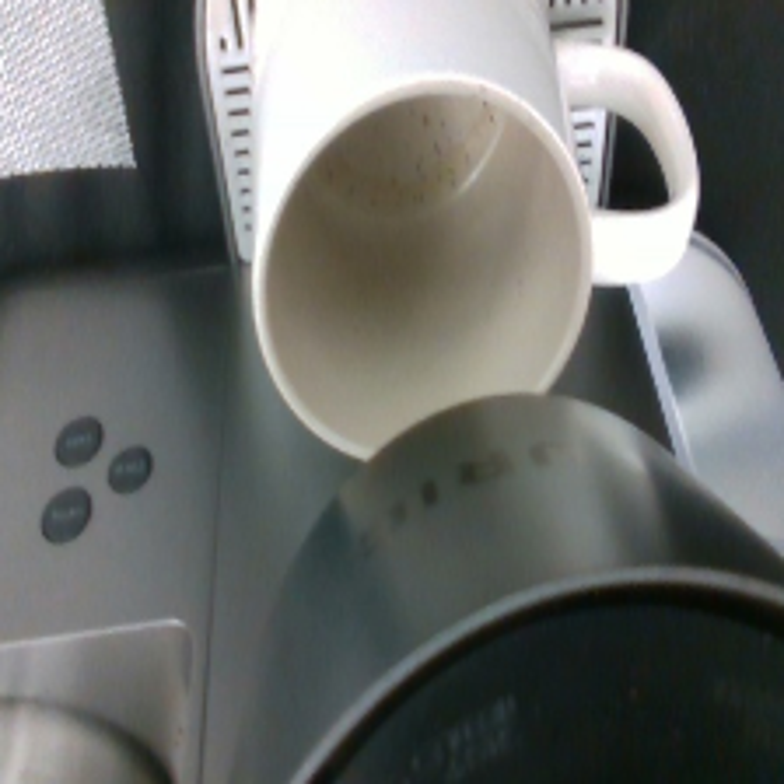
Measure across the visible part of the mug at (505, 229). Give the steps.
True size ~ 12.4 cm
Edges: (257, 229), (691, 229)
Size in pixels = 691 - 257 = 434 px
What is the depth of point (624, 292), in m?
0.325
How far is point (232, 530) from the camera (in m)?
0.275
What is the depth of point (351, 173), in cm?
31.2
